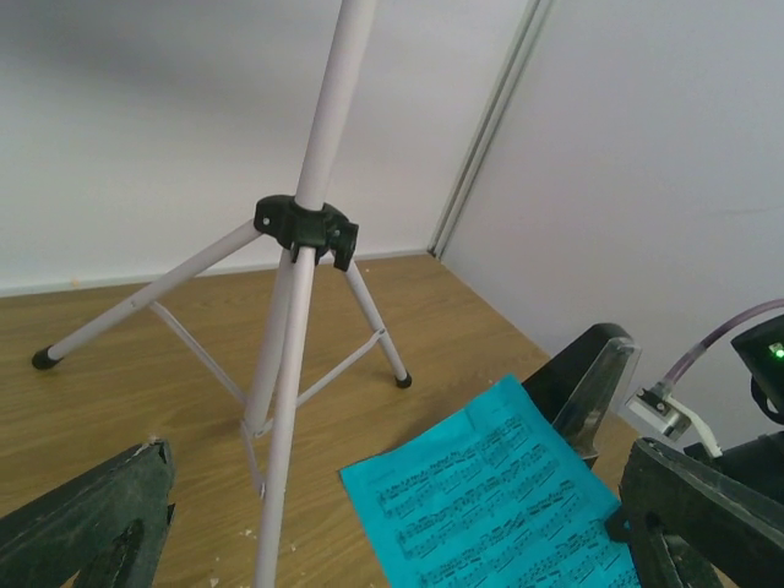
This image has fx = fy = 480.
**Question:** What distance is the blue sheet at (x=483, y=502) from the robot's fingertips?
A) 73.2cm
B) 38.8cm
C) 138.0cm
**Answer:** B) 38.8cm

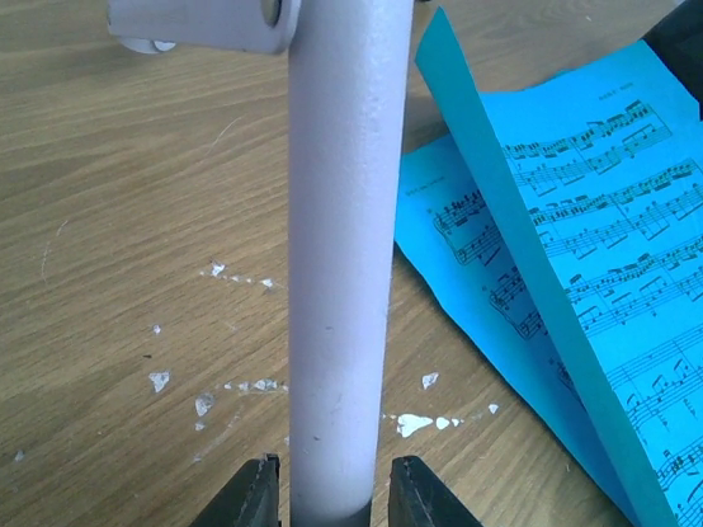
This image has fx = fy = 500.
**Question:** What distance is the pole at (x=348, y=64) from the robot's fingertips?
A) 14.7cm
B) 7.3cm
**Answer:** B) 7.3cm

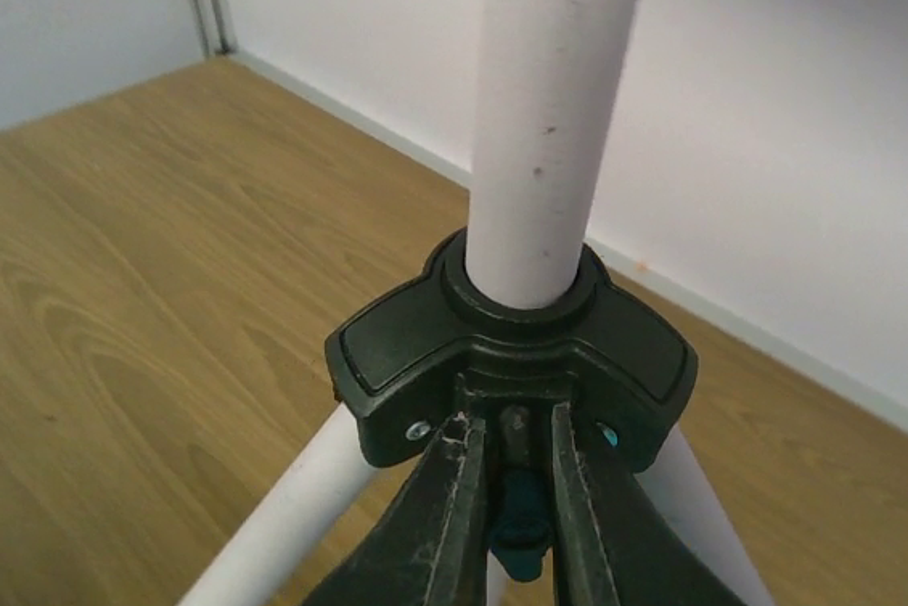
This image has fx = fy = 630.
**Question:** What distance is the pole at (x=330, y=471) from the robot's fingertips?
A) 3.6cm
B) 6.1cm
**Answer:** A) 3.6cm

